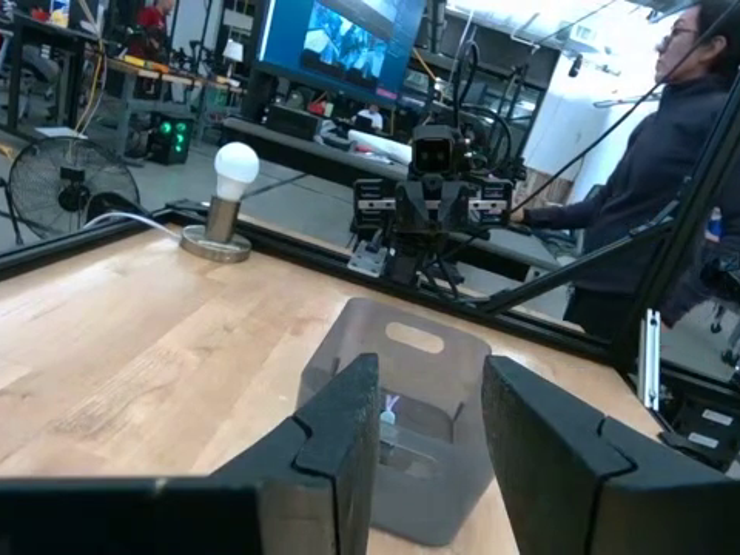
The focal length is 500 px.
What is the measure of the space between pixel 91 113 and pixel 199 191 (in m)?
0.948

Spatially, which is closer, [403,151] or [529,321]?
[529,321]

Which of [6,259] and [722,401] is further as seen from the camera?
[722,401]

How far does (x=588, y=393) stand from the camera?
2.061ft

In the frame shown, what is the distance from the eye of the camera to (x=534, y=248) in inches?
46.00

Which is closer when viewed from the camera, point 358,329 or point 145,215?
point 358,329

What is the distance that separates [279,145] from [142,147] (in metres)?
3.594

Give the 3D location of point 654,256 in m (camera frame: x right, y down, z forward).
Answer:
(0.414, -0.030, 0.713)

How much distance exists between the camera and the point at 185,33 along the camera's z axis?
409.8 centimetres

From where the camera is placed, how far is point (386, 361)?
0.457 m

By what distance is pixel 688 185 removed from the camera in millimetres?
686

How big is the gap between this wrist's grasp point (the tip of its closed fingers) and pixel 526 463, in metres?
0.033

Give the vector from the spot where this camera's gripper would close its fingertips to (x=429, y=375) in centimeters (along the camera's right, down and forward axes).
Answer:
(4.1, 6.9, 34.3)

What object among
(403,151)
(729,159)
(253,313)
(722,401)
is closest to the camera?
(253,313)

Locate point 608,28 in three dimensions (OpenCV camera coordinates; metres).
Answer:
(2.089, -2.182, 4.313)

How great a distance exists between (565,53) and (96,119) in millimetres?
3978

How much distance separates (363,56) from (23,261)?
1.069 meters

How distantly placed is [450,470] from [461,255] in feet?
2.695

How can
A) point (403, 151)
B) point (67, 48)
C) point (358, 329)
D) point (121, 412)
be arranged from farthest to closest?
point (67, 48) → point (403, 151) → point (358, 329) → point (121, 412)

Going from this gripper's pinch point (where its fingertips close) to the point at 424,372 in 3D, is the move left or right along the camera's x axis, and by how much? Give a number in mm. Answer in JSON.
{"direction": "right", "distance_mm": 37}

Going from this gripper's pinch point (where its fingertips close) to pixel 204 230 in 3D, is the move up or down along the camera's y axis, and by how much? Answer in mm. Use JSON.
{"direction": "up", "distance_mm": 88}

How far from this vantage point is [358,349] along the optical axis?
0.461 meters

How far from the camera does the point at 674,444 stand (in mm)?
556

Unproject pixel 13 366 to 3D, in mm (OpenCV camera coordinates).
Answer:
(-258, 64, 363)

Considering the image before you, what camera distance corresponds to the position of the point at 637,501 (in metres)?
0.052

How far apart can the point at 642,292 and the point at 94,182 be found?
2.529m

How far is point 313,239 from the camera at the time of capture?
35.47 inches
